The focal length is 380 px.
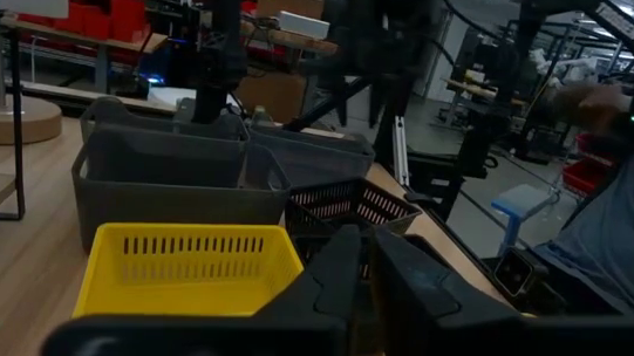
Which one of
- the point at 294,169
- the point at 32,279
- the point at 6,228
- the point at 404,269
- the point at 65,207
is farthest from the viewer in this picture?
the point at 294,169

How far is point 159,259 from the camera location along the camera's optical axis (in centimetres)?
33.5

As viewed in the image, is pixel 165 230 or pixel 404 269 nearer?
pixel 404 269

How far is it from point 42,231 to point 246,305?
0.215m

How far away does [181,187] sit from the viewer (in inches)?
13.58

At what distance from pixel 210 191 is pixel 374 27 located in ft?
1.067

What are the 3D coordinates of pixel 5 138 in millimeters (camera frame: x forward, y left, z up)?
(524, 418, 53)

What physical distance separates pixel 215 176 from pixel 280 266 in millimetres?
164

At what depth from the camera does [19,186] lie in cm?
38.9

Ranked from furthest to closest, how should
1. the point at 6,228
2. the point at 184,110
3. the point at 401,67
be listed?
1. the point at 184,110
2. the point at 401,67
3. the point at 6,228

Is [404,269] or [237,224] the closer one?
[404,269]

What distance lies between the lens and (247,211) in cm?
37.5

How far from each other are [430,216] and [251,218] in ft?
1.164

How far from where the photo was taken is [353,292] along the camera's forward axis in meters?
0.067

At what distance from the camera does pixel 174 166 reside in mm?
435

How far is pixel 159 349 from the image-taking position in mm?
35

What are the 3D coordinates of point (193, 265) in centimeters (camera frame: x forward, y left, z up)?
(34.7, 11.1, -7.9)

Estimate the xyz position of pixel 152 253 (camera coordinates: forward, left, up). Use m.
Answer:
(0.330, 0.140, -0.065)

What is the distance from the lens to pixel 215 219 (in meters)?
0.370

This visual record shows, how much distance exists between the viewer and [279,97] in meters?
2.576

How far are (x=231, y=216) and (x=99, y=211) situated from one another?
113 millimetres

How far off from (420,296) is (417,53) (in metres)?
0.520

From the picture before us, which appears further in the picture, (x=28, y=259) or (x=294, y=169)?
(x=294, y=169)
